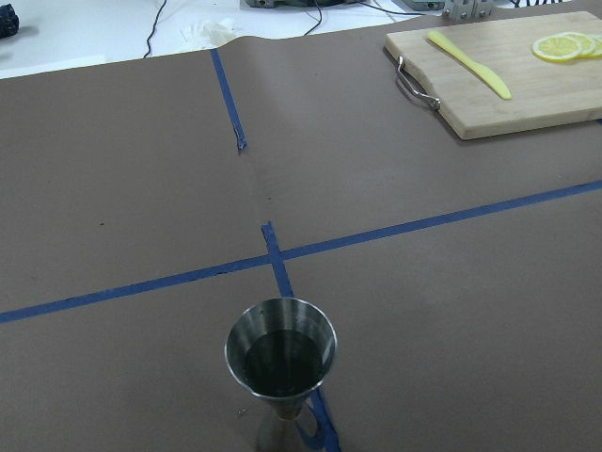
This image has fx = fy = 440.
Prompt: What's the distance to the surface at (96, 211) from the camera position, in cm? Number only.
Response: 40.8

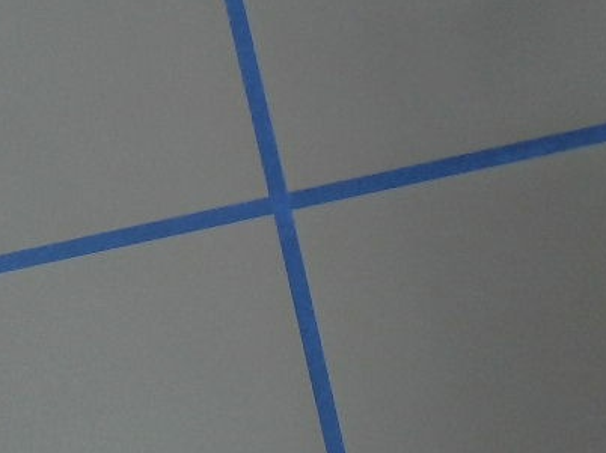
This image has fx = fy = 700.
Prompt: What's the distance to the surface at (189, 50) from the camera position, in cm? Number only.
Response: 37.4

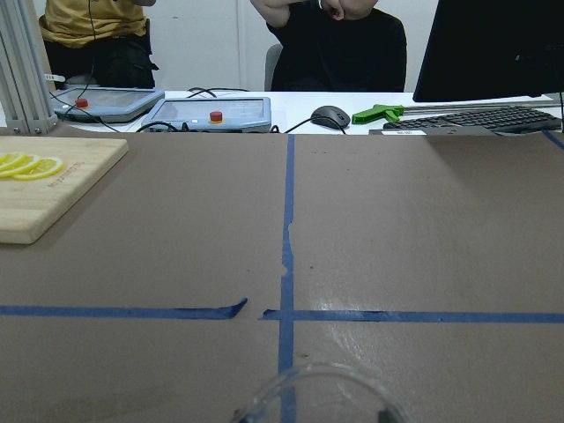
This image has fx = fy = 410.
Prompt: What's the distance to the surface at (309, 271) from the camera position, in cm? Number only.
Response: 34.7

